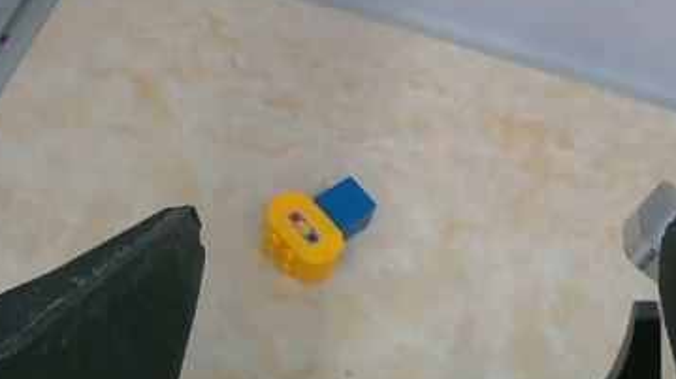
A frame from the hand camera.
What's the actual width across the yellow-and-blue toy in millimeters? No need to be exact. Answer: 83
